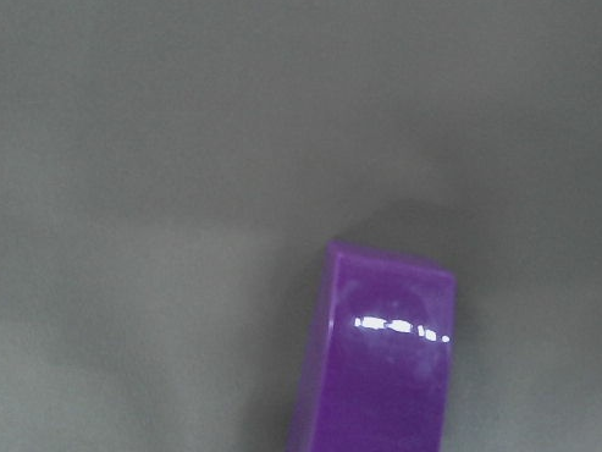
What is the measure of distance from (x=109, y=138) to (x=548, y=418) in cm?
14.9

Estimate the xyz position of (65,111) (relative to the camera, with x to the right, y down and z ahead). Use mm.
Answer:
(-62, -30, 150)

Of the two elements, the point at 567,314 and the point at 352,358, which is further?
the point at 567,314

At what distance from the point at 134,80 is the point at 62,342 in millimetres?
75

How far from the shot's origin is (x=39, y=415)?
0.528ft

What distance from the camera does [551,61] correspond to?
15.3 cm

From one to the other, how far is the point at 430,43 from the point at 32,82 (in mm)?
105

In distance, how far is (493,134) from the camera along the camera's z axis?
0.155 m

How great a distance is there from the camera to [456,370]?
0.539 feet

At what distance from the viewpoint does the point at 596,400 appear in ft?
0.549

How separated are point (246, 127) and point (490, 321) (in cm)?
8.8

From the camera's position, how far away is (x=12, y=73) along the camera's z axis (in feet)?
0.486

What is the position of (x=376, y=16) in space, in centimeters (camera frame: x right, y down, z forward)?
(2.0, -5.5, 15.0)

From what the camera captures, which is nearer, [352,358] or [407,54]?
[352,358]

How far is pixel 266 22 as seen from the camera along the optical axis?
0.149 metres

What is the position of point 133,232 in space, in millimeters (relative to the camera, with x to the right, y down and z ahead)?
(-46, 2, 155)

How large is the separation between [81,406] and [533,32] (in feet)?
0.531

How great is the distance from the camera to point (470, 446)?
0.168 metres

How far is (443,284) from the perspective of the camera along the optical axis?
13.6 centimetres

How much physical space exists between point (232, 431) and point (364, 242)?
0.067 m
